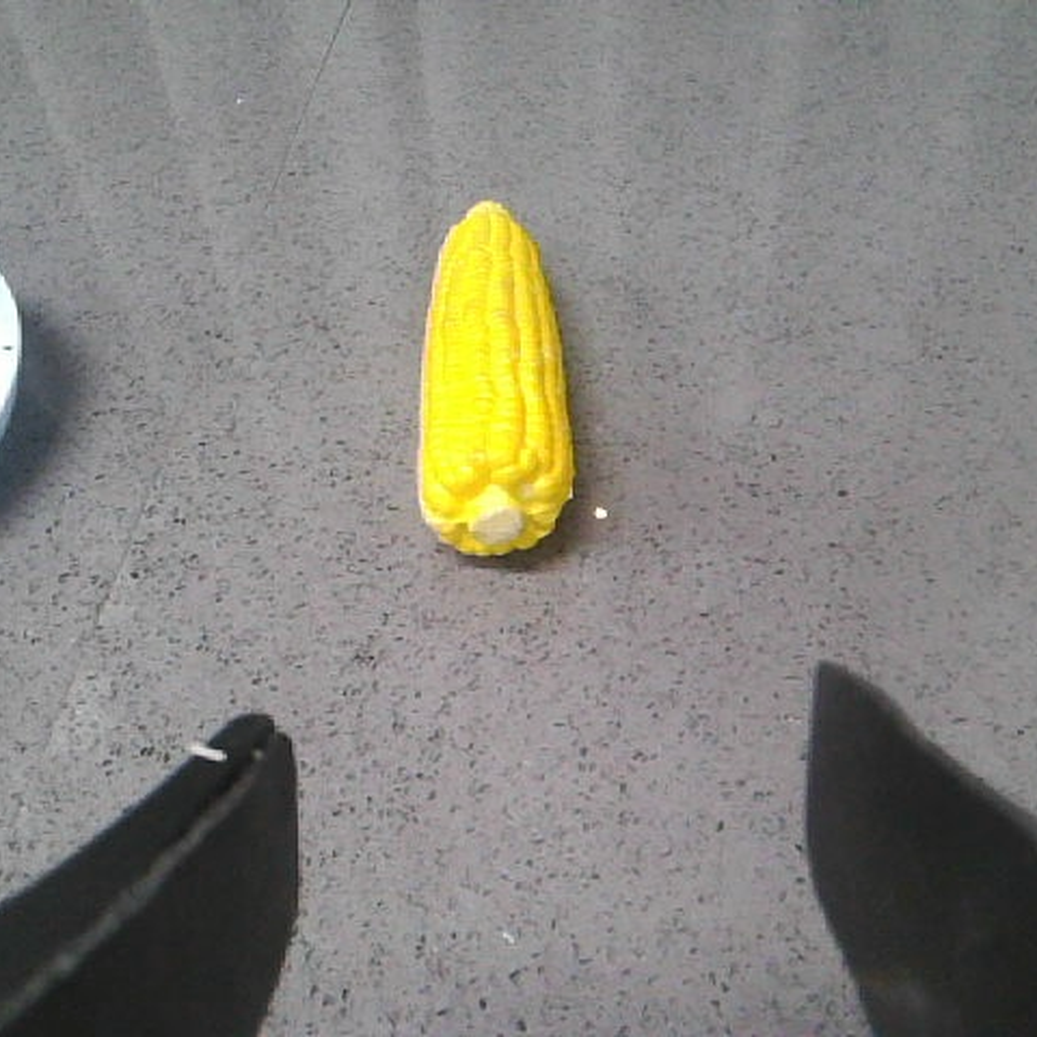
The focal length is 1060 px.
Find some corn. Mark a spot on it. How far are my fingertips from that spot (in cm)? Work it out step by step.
Where the fingertips would meet: pixel (564, 785), depth ≈ 11.7 cm
Corn: pixel (493, 398), depth ≈ 32.5 cm
Ahead = object depth - fingertip depth = 32.5 - 11.7 = 20.8 cm
Right of the fingertips ≈ -1.6 cm
Down from the fingertips ≈ -6.1 cm
Straight-line distance = √(ahead² + right² + down²) = √(20.8² + (-1.6)² + (-6.1)²) = 21.7 cm
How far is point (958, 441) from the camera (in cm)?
37.9
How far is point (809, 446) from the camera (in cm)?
37.9
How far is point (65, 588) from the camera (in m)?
0.337
